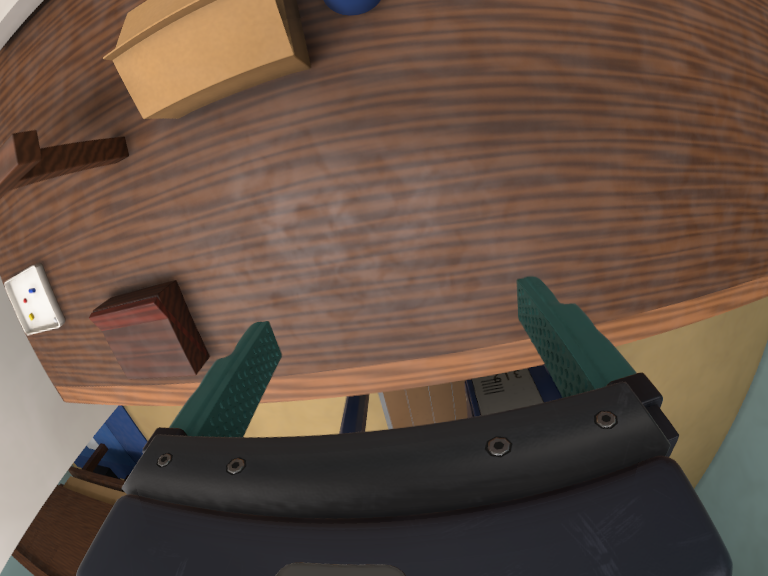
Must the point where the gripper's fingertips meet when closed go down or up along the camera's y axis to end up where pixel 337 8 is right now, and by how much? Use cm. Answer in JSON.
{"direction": "up", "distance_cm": 29.9}

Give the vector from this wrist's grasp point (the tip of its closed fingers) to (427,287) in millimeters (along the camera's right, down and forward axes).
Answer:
(49, -15, 270)

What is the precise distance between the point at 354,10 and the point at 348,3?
22 mm

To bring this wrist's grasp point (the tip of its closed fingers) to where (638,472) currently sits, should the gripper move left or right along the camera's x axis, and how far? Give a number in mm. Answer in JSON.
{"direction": "right", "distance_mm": 36}

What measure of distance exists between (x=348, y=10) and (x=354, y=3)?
0.02 meters

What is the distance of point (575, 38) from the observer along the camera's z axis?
11.32 inches

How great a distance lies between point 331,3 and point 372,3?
0.04m

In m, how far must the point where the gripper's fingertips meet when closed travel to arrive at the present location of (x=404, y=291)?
0.28

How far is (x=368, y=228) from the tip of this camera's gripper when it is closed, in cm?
25.8

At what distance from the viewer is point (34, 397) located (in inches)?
24.09

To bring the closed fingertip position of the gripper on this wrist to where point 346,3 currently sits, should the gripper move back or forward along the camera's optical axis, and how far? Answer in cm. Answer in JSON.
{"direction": "forward", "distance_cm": 10.7}

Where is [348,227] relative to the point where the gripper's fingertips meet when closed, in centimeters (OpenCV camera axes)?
(-4.4, -8.4, 24.4)

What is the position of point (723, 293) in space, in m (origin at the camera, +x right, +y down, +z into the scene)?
(0.588, 0.010, 0.403)

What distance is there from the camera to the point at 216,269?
0.42 m

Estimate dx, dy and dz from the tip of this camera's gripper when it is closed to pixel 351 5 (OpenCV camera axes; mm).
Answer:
(-36, -292, 112)

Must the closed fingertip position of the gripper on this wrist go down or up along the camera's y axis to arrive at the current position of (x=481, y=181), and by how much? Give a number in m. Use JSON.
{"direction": "up", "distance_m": 0.133}

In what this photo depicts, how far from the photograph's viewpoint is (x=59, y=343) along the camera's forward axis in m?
0.51

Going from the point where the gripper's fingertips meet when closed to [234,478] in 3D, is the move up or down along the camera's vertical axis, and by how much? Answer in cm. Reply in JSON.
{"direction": "down", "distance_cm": 2.3}

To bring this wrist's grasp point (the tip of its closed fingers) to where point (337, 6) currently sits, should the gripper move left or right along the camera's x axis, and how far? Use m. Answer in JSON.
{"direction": "left", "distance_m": 0.050}

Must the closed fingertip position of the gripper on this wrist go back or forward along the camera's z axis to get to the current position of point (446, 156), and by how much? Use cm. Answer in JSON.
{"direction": "forward", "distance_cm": 20.6}
